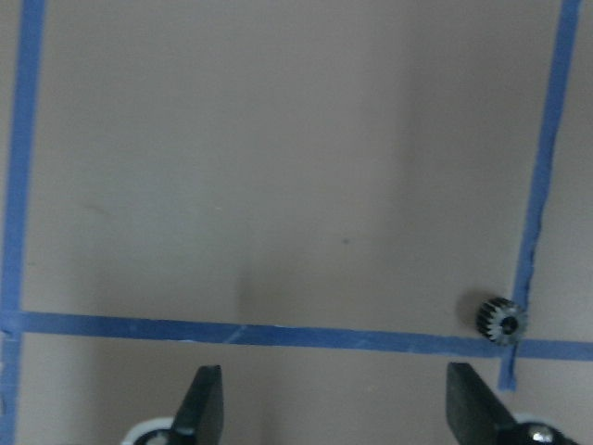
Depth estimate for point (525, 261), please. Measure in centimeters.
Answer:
22 cm.
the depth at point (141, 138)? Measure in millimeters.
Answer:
199 mm, roughly.
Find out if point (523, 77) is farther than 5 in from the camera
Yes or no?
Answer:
yes
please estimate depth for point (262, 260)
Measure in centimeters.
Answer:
Looks like 21 cm.
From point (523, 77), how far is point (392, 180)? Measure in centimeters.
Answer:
Around 8 cm, point to point.
